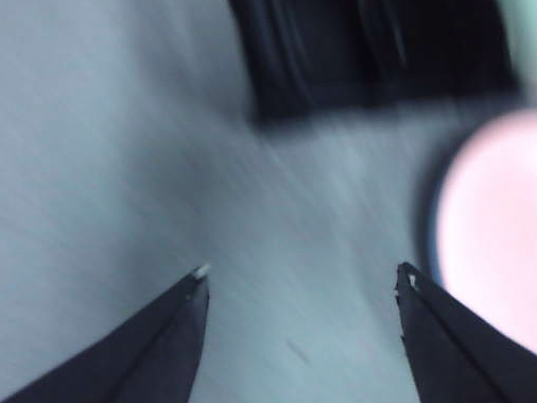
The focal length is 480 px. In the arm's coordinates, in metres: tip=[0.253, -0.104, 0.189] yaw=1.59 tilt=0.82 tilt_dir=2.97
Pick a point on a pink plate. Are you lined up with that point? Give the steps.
Pink plate: pixel (535, 227)
Where the gripper would land if lowered straight down: (249, 344)
Gap right in the image ≈ 0.196 m
Gap up in the image ≈ 0.078 m
Image right, in the arm's axes = (cos(yaw), sin(yaw)) = (cos(1.59), sin(1.59)) = (-0.019, 1.000)
Image up, in the arm's axes = (-sin(yaw), cos(yaw)) = (-1.000, -0.019)
Move = gap right × image right + gap up × image up = 0.196 × (-0.019, 1.000) + 0.078 × (-1.000, -0.019) = (-0.082, 0.195) m
New position = tip + move = (0.253, -0.104) + (-0.082, 0.195) = (0.171, 0.091) m
Distance to move = √((-0.082)² + 0.195²) = 0.212 m
Lined up (within 0.02 m)? 0.212 ≥ 0.02, so no
